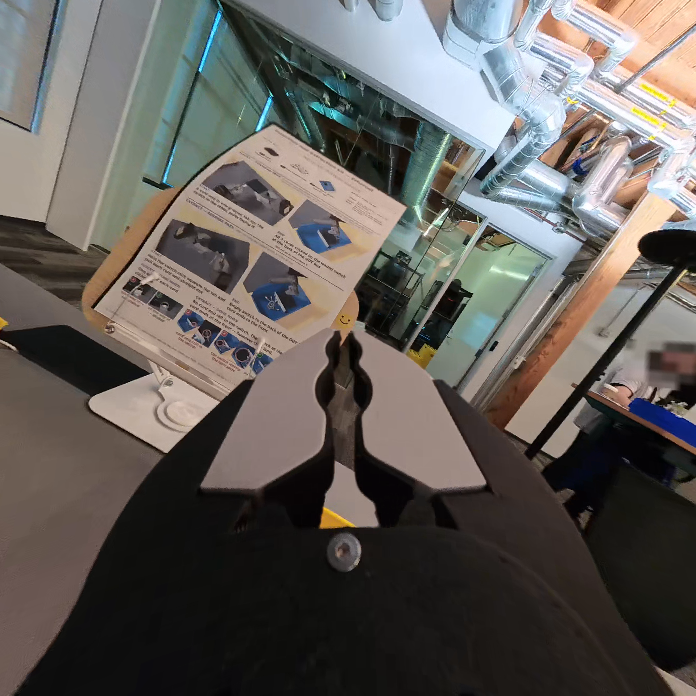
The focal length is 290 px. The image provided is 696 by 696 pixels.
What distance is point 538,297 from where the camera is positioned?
3744 millimetres

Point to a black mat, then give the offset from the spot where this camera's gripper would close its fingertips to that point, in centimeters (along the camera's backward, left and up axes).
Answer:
(67, 353), offset (-35.2, 47.5, -1.7)

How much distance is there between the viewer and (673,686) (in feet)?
1.947

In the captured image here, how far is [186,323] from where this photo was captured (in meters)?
0.401

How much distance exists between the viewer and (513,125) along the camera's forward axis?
2801mm

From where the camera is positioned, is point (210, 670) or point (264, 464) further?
point (264, 464)

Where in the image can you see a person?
(621, 388)

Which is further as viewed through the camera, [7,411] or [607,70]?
[607,70]

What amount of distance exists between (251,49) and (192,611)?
5.549 m

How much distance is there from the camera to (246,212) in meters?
0.428

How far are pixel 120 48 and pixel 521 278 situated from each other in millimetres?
4693

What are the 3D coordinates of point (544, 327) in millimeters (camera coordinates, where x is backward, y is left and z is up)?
(-4120, -2770, 289)

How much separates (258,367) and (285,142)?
1.304 ft

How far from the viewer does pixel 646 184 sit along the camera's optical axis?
8.214 feet

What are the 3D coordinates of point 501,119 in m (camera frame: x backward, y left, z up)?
(-2.264, -1.190, 1.769)

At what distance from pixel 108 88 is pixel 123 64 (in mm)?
224

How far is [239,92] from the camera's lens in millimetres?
4075

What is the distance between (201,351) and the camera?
0.396 metres

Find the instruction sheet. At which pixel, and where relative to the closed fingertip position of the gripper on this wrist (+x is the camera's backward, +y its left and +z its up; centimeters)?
(241, 264), offset (-27.1, 15.1, 11.3)

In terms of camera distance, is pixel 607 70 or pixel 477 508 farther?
pixel 607 70
